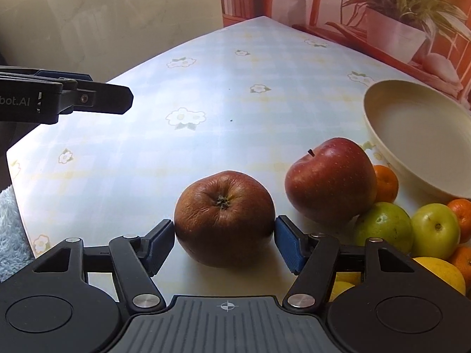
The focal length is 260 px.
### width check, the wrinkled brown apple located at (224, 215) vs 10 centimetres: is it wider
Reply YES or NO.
NO

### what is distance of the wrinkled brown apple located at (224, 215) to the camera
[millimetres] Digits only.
124

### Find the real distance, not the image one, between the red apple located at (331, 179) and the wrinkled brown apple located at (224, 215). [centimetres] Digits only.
7.6

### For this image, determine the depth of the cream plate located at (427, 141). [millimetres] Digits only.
240

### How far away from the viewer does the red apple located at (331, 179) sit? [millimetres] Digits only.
156

